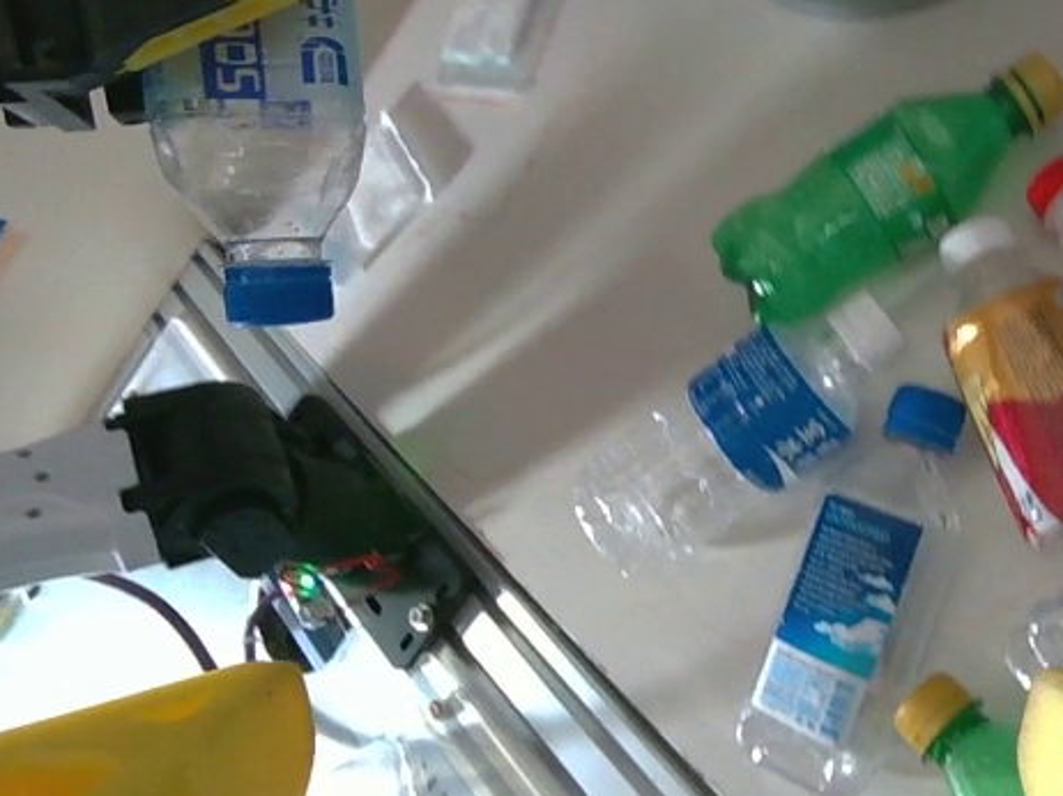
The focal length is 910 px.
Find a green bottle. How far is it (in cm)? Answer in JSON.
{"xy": [875, 201], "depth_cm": 38.1}
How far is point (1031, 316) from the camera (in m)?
0.335
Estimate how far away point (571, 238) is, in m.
0.532
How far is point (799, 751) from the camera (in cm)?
34.3
